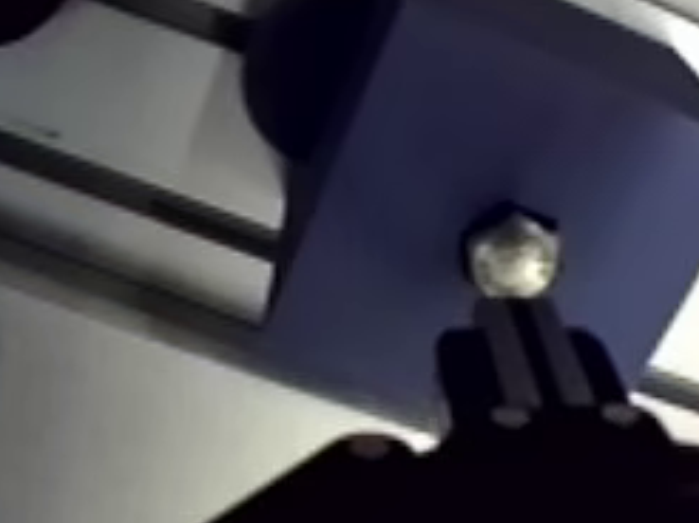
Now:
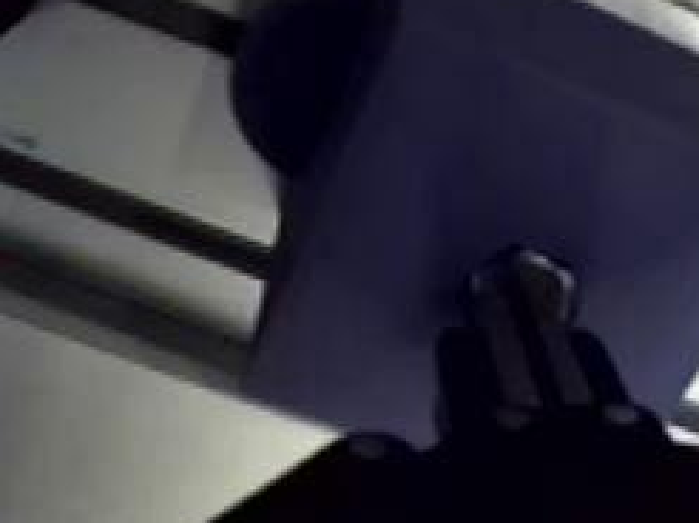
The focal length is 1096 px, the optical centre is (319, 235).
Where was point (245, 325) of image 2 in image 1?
[256, 306]
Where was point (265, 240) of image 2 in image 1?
[272, 223]
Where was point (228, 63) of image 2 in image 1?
[239, 58]
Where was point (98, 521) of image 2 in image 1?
[112, 498]
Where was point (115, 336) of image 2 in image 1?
[131, 317]
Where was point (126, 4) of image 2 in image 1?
[144, 6]
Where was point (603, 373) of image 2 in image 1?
on the gripper
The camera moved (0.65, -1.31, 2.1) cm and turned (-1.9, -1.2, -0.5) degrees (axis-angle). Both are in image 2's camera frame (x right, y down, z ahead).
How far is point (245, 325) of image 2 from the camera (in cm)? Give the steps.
Match in image 1: (256, 306)
Lens distortion: small
Without the rotation = (256, 306) rotated by (1.9, 1.2, 0.5) degrees = (279, 269)
Disparity in y = 269 - 325 = -56 px
Pixels from centre = 269 - 235 = 34 px
Depth = (focal length · move down - pixels from centre · move ahead) / disparity = (1096 · (-1.31) - 34 · 2.1) / (-56) = (-1435.76 - 71.4) / (-56) = -1507.16 / (-56) = 26.9 cm
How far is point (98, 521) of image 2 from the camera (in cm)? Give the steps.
Match in image 1: (112, 498)
Lens distortion: too large to triangulate
Depth ≈ 29.3 cm
